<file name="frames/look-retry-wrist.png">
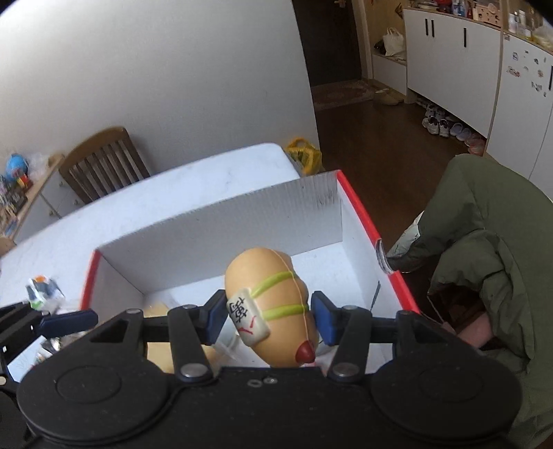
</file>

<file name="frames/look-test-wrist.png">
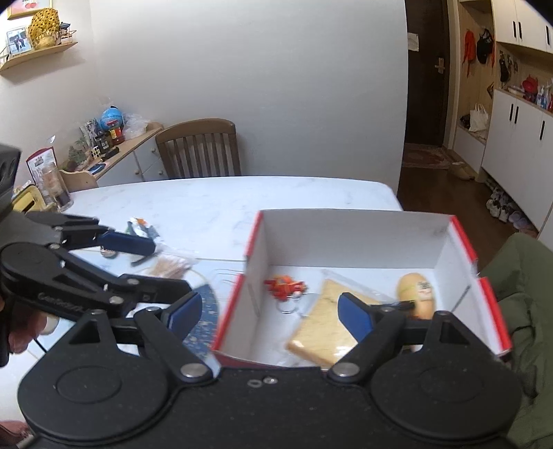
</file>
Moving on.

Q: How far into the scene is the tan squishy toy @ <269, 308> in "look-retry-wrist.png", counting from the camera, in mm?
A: Depth: 112 mm.
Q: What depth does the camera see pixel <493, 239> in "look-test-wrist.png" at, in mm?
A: Maybe 1335 mm.
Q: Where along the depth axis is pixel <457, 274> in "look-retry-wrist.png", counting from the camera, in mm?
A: About 331 mm from the camera.
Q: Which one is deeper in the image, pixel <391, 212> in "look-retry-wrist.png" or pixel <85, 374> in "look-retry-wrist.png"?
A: Pixel <391, 212> in "look-retry-wrist.png" is further.
